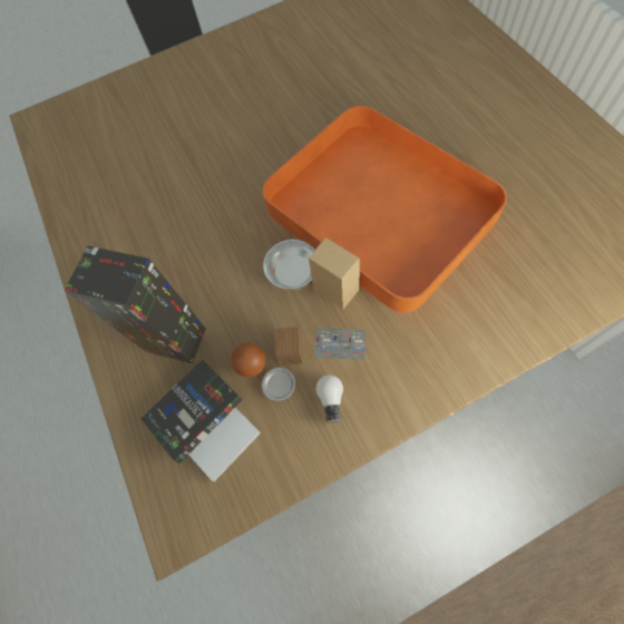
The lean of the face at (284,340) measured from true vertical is 90 deg.
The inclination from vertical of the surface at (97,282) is 90 deg.
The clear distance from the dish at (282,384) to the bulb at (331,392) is 4 cm.
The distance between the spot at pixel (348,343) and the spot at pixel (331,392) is 11 cm.
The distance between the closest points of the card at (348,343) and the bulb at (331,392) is 4 cm.
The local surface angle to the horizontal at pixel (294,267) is 0 deg.
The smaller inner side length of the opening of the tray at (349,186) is 29 cm.
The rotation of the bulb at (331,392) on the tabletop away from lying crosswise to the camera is 83 deg.
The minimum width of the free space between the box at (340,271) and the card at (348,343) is 4 cm.
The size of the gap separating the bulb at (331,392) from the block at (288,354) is 5 cm.
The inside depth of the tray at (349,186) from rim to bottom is 5 cm.
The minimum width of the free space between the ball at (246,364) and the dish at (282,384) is 1 cm.
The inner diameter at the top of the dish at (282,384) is 5 cm.
